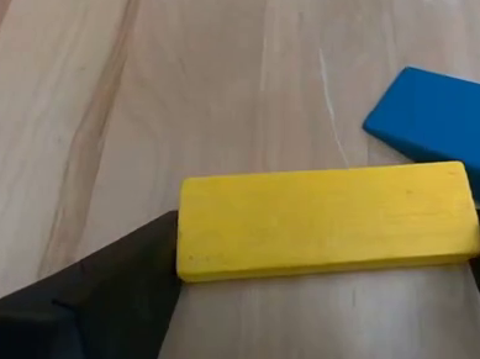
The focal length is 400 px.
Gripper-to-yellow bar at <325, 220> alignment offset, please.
2 mm to the left and 7 mm up
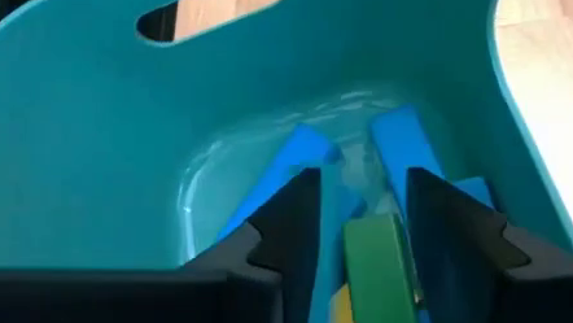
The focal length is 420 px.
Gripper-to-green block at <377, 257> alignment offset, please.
11 mm to the right and 58 mm down
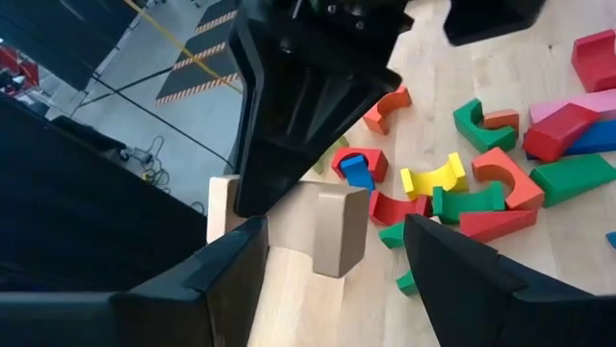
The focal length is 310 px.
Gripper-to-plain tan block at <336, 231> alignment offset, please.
1 mm to the left and 3 mm down
